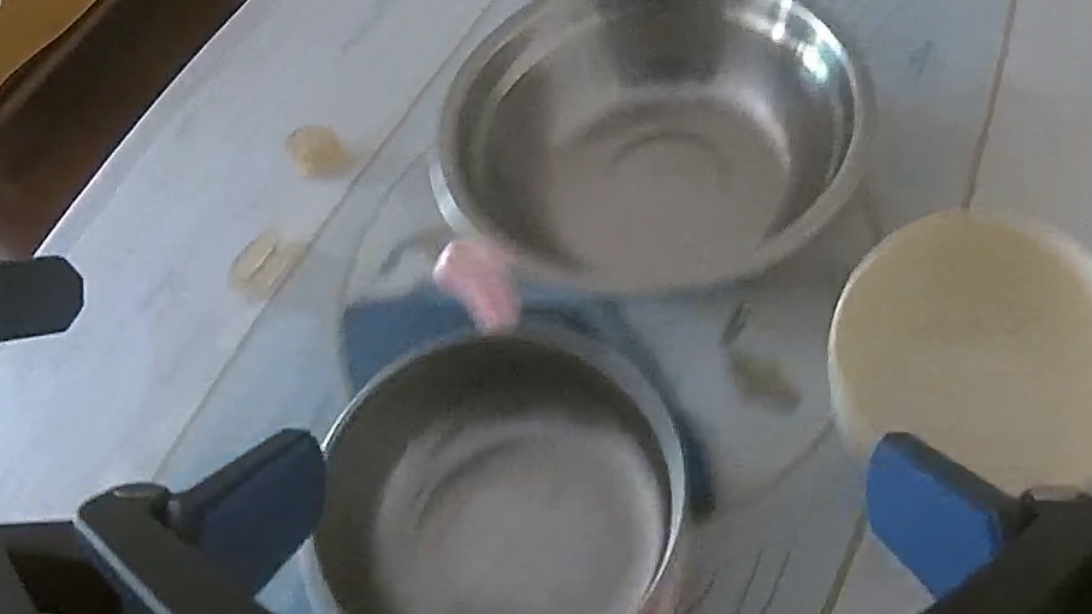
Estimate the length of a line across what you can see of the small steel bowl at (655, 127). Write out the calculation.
True span ≈ 18.8 cm
Edge pixels: (440, 131), (871, 131)
Apparent span = 871 − 440 = 431 px
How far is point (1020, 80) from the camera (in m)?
0.424
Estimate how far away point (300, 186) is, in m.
0.470
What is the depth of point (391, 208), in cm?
44.7
